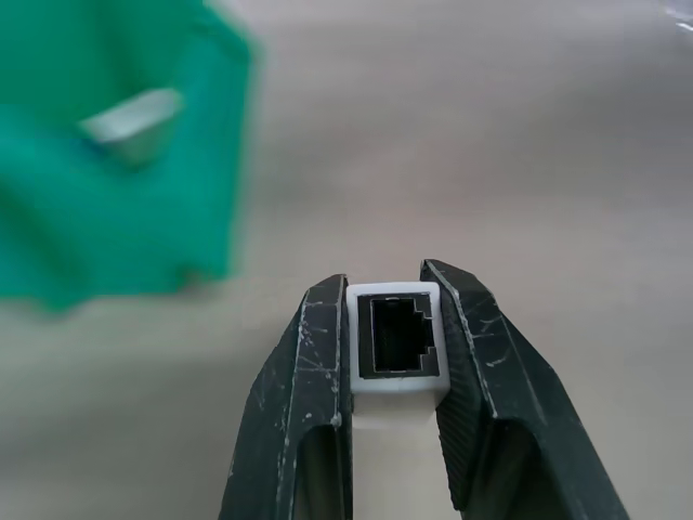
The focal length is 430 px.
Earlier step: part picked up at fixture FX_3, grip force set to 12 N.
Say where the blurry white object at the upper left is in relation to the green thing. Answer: The blurry white object is in or on the green thing.
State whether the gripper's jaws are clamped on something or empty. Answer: The jaws are clamped on a small white part with a black socket.
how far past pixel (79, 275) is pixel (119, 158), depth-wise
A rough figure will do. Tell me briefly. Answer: Around 3 cm, I think.
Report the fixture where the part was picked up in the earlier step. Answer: The part was picked up at fixture FX_3.
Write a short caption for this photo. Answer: Gripper holding a white connector
